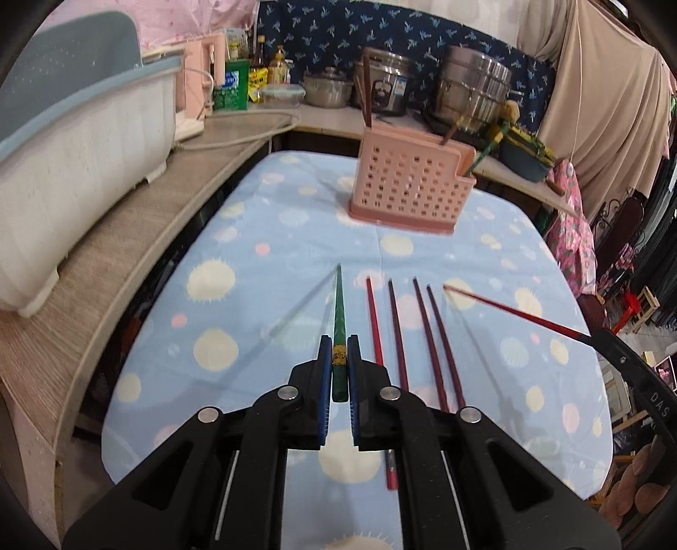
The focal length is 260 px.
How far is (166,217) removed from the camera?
0.256 meters

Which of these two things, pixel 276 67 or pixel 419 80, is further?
pixel 419 80

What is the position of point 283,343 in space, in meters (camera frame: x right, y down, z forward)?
(-0.055, 0.068, 0.248)

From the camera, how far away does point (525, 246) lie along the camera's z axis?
17.32 inches

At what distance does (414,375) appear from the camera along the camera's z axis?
0.241 metres

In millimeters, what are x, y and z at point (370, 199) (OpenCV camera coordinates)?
(46, -111, 375)

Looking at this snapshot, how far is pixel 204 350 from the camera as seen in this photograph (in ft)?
0.742

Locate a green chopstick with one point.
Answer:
(338, 313)

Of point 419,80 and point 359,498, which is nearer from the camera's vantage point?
point 359,498

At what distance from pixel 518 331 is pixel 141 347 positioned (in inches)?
18.33

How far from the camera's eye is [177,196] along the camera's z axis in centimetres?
28.6

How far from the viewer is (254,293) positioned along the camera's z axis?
28.1 centimetres

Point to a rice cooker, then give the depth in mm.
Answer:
(387,91), 753 mm

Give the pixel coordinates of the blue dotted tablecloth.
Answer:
[295,236]

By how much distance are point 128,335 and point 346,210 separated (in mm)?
363

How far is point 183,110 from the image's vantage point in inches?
16.34

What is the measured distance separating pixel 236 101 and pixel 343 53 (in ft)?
2.113

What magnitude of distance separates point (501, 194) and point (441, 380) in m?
0.840

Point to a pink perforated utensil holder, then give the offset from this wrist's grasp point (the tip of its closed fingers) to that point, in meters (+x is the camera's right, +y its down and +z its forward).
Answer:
(408, 183), offset (0.100, -0.167, 0.223)

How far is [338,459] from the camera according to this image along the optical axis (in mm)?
180

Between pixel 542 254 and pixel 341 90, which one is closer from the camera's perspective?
pixel 542 254
